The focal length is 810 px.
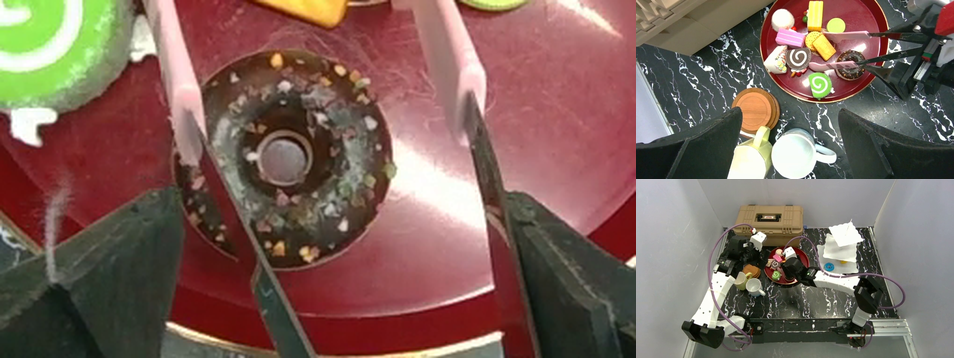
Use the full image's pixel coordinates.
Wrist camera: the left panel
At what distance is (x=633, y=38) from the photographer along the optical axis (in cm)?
28.0

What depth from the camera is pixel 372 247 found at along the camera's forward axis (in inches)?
10.73

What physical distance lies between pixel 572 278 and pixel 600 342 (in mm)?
20

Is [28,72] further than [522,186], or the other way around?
[522,186]

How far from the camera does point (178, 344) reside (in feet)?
0.894

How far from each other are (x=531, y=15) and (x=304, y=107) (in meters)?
0.095

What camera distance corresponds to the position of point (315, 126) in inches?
9.54

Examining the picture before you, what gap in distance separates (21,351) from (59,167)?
19.1 cm

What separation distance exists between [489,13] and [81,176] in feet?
0.483

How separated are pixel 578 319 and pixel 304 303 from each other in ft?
0.619

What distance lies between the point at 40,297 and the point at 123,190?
0.176m

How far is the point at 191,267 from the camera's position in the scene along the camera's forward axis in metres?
0.264

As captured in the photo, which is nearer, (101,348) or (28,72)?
(101,348)

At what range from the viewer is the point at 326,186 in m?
0.243

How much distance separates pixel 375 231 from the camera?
0.273 meters

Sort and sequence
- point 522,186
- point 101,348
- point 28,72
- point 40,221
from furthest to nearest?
point 522,186 → point 40,221 → point 28,72 → point 101,348

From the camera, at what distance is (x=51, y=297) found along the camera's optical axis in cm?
9.6

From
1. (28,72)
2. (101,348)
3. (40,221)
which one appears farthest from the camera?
(40,221)

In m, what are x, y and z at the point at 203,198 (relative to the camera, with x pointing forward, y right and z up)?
(0.240, -0.033, -0.005)

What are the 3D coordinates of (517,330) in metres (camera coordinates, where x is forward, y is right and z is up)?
(0.118, 0.029, -0.022)

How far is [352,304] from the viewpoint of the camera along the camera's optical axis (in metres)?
0.271

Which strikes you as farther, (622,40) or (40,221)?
(622,40)

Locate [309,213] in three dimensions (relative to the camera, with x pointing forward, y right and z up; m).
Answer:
(0.241, -0.002, -0.010)
